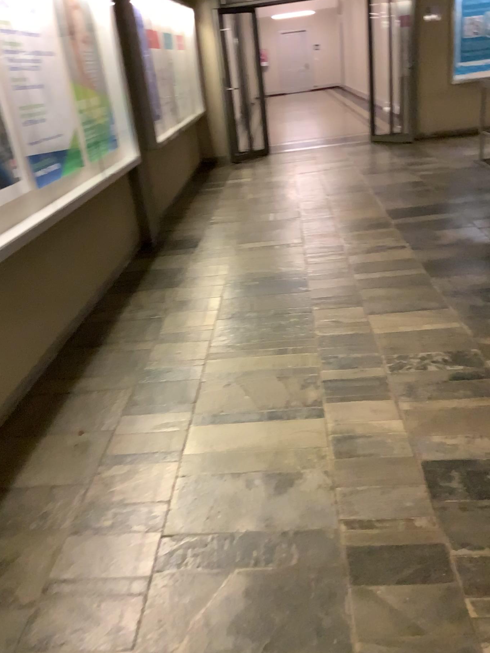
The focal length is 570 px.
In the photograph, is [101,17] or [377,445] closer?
[377,445]

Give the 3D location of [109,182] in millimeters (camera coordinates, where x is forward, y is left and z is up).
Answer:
(4049, 962, 1021)

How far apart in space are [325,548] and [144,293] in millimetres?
2637

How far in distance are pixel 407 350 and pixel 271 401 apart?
2.55 ft

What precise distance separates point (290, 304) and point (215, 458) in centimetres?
154

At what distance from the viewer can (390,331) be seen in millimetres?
3078

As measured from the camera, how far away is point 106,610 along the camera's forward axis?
166 centimetres

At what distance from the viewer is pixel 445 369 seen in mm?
2664

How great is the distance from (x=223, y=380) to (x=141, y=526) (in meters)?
0.98

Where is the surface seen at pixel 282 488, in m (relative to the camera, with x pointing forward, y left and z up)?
(2.05, -0.13, -0.58)

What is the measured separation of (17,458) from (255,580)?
1212 mm

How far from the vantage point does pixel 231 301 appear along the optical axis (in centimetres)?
373

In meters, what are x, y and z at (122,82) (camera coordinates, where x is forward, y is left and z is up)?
(4.68, 1.00, 2.01)

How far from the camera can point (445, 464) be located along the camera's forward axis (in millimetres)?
2063

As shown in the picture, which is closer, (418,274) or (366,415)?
(366,415)

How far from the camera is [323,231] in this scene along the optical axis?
490 cm

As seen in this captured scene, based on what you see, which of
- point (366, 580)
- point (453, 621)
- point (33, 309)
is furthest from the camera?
point (33, 309)

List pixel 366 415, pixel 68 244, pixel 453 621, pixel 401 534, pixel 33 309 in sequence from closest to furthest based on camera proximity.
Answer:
pixel 453 621 < pixel 401 534 < pixel 366 415 < pixel 33 309 < pixel 68 244

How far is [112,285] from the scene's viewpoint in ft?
13.8

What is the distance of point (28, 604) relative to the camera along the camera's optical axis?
1706 mm

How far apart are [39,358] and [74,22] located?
221cm

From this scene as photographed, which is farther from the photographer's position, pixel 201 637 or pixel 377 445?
pixel 377 445

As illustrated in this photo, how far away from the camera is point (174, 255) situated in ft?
15.7
